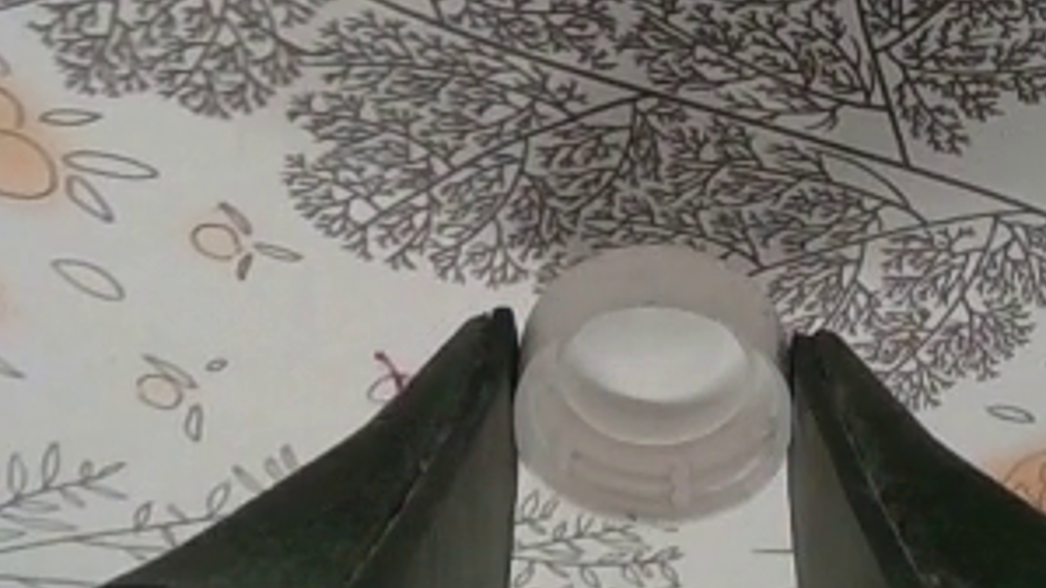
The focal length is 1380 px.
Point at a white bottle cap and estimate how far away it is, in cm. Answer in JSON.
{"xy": [652, 393], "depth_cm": 14.2}
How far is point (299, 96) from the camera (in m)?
0.148
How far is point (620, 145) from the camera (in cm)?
15.0
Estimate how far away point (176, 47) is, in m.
0.145
